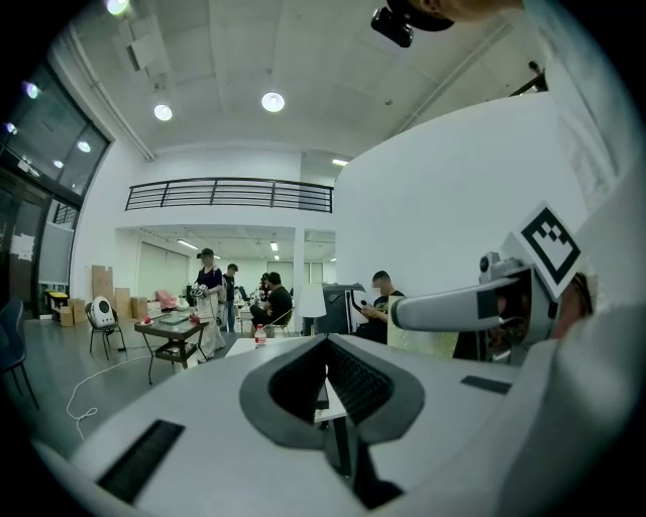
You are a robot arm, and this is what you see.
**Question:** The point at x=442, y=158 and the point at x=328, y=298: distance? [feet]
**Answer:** ~6.0 feet

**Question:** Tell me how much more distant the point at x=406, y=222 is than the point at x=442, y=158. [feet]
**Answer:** ~1.6 feet

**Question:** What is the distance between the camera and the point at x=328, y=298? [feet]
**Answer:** ~5.6 feet

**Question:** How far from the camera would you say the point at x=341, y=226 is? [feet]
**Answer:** ~10.3 feet

